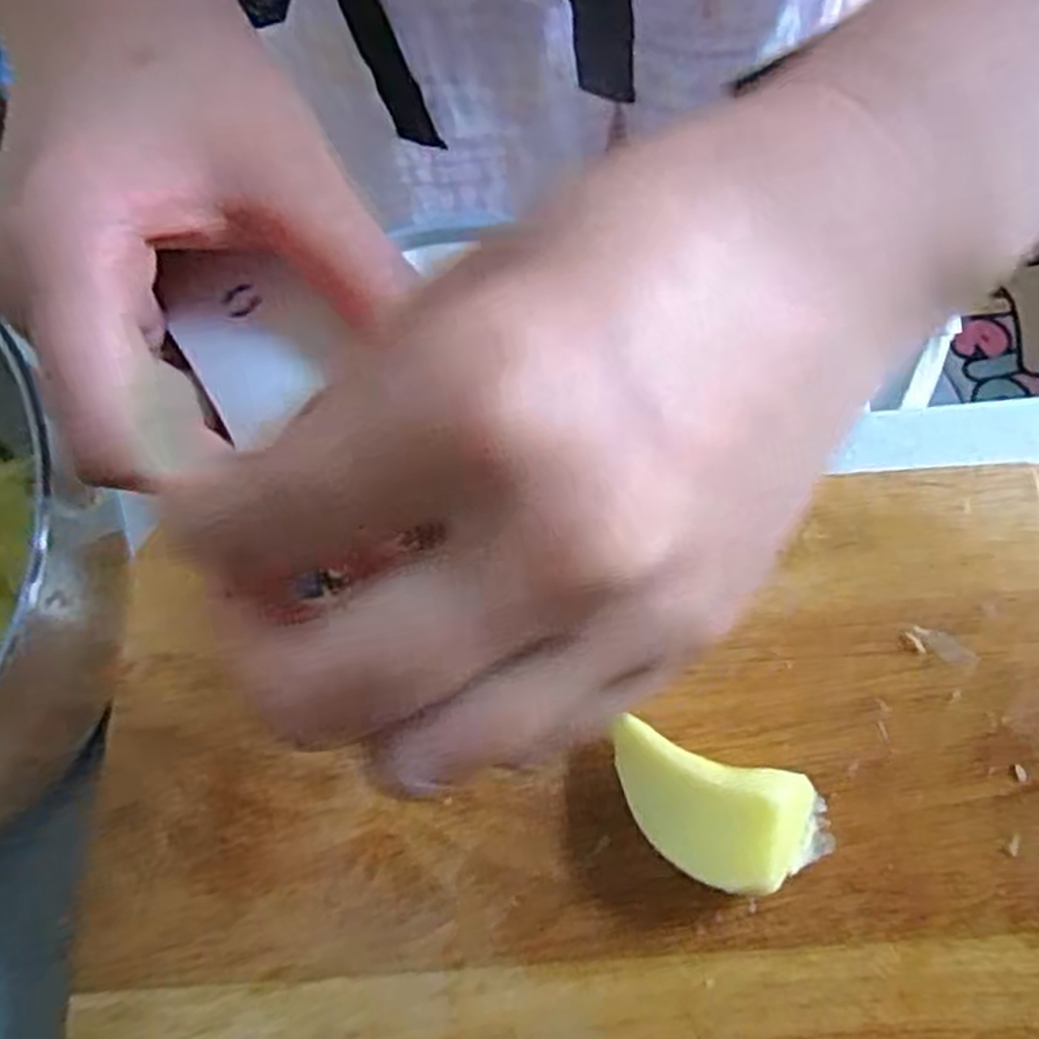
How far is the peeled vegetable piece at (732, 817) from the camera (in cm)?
27.3
